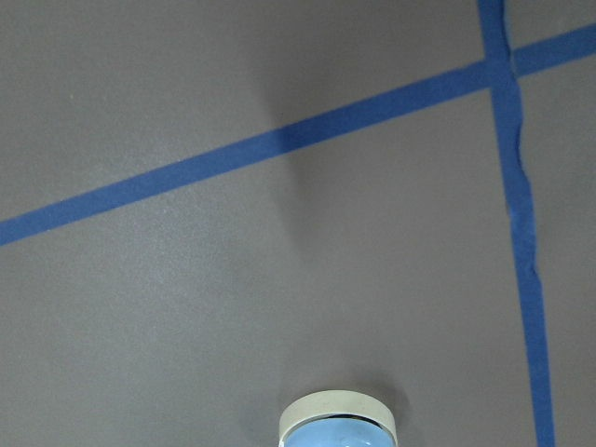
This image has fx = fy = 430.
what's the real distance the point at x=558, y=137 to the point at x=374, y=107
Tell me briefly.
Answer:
About 73 mm.
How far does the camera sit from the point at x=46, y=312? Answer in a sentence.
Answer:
I'd estimate 217 mm.
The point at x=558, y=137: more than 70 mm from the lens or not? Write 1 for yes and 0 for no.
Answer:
1
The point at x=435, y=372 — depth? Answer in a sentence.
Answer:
The point at x=435, y=372 sits about 233 mm away.
